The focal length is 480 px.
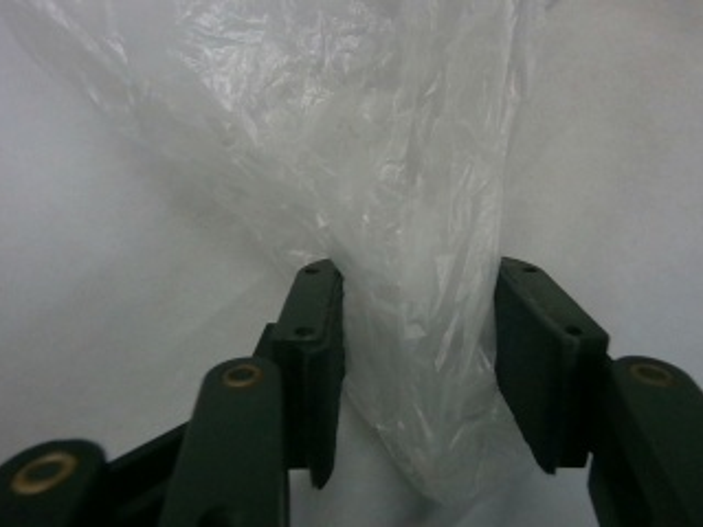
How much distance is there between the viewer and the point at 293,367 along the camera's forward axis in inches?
2.85

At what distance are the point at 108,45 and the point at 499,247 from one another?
10.3 cm

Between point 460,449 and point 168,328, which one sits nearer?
point 460,449

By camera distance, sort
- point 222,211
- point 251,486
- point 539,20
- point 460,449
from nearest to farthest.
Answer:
point 251,486 → point 460,449 → point 222,211 → point 539,20

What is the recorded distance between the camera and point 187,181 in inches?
4.43

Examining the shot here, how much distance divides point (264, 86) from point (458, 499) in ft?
0.321

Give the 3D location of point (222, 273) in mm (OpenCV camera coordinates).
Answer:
(-32, 2, 120)

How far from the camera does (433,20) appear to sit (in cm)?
11.6

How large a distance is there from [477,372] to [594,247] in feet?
0.170

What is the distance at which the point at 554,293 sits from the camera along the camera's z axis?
83 mm

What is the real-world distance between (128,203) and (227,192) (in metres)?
0.036

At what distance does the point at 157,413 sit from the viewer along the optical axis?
0.110 meters

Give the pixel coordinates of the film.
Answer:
(418, 330)

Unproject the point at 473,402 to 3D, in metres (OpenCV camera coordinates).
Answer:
(0.023, 0.027, 0.090)

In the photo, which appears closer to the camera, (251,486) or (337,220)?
(251,486)

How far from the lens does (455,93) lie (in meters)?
0.112

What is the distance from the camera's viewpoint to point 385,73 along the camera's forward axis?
0.376ft

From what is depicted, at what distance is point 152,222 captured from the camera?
0.125 metres
